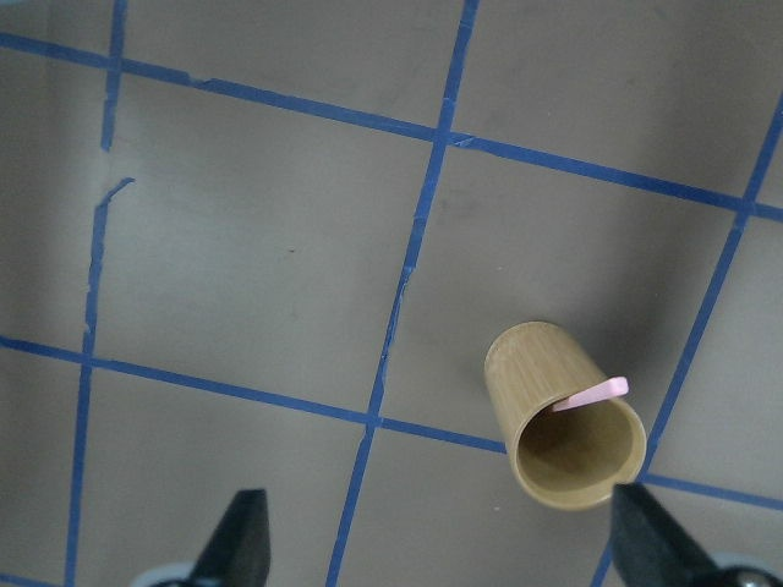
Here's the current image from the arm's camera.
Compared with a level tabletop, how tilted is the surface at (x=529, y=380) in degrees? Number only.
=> 89
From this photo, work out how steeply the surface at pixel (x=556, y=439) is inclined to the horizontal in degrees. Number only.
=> 85
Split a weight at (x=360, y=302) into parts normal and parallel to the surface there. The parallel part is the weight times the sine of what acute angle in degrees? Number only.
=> 0
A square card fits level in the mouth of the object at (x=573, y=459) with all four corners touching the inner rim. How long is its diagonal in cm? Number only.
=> 7.4
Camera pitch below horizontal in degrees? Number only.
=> 74
